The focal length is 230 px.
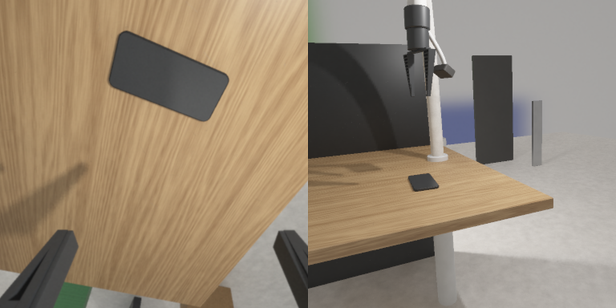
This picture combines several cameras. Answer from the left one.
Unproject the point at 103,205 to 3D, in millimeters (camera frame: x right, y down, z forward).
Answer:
(-102, 105, 475)

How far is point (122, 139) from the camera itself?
0.385 m

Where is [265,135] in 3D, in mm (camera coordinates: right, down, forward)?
(179, -30, 352)

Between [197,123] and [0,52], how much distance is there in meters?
0.291

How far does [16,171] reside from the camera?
0.446m

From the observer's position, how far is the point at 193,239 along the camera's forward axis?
50.9 centimetres

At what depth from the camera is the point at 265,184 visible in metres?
0.405

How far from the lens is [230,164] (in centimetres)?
39.0

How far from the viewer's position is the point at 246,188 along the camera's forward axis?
41.6cm

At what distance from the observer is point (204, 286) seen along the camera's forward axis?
61.6 centimetres

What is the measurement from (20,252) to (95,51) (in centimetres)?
54.1

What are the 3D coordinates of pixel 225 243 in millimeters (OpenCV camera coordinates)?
(166, 207, 508)

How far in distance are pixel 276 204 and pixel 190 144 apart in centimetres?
22.1

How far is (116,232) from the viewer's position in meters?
0.519

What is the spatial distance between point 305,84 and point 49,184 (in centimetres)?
46.6

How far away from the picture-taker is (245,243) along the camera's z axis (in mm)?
501
